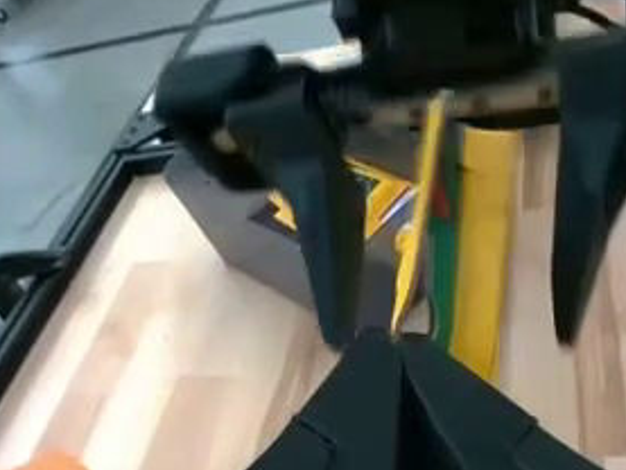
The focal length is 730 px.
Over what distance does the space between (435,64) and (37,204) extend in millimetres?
2368

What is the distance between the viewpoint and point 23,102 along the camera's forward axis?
119.96 inches

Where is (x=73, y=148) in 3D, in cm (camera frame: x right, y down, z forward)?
(-85.2, -31.0, 261.5)

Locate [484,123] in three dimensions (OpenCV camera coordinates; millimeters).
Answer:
(55, -36, 234)

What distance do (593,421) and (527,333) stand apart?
6.8 cm

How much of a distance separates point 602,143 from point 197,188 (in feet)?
1.150

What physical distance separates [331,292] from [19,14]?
420.6 centimetres

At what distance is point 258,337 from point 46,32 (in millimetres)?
3504

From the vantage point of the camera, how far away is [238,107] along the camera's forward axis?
0.226m

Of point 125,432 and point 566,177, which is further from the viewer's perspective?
point 125,432

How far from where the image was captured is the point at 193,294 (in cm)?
54.3

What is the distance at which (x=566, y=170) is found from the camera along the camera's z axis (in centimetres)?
19.0

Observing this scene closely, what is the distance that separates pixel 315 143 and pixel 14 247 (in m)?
2.230

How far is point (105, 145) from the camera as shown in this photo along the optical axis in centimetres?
255.6

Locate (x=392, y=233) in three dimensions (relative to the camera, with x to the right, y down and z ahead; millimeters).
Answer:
(47, -1, 436)

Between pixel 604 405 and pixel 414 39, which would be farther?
pixel 604 405

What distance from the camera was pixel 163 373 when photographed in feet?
1.619

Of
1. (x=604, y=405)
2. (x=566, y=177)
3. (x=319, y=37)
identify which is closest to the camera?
(x=566, y=177)

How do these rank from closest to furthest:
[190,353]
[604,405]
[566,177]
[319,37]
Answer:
[566,177] < [604,405] < [190,353] < [319,37]

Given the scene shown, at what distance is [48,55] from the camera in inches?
131.70

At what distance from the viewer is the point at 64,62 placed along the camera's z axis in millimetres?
3242

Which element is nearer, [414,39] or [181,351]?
[414,39]

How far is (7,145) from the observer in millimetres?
2802
